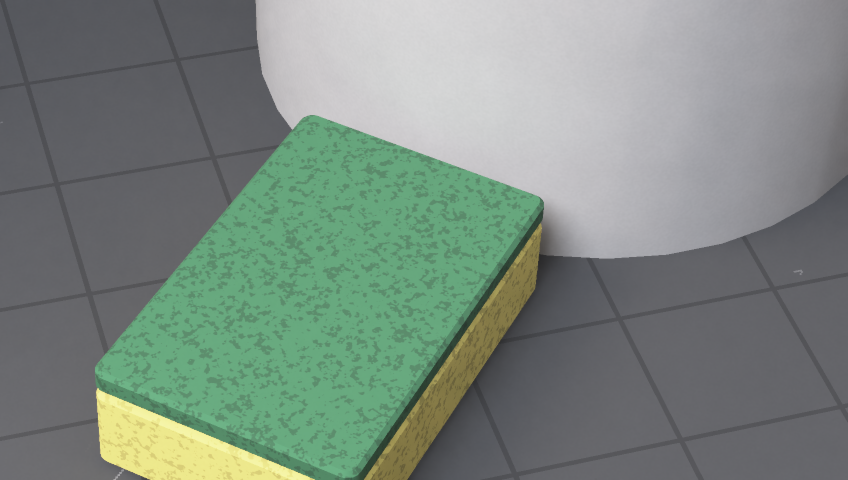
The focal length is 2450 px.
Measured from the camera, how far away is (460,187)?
553 mm

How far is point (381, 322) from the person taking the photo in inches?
20.53

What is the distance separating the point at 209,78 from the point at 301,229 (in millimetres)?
94

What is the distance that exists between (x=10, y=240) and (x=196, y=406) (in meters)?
0.10

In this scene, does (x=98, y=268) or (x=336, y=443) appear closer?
(x=336, y=443)

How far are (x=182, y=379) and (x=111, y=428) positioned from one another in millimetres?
22

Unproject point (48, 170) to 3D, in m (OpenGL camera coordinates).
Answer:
(-0.091, 0.017, -0.594)

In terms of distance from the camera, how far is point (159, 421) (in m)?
0.51

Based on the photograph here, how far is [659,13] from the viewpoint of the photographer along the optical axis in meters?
0.53

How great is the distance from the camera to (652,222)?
574mm

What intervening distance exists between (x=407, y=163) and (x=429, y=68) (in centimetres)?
2.3

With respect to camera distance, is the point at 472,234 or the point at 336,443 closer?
the point at 336,443

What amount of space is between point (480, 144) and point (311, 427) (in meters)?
0.09

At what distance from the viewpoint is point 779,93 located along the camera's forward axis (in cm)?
55.7

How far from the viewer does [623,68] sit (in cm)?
53.8

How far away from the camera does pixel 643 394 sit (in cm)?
54.9

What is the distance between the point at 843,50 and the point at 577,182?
2.68 inches

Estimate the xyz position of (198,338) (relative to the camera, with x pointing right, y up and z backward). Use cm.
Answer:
(-4.7, -2.1, -51.6)

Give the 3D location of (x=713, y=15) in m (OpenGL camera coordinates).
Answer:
(0.063, 0.049, -0.531)

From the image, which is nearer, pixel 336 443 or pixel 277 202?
pixel 336 443

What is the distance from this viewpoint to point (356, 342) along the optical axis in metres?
0.52
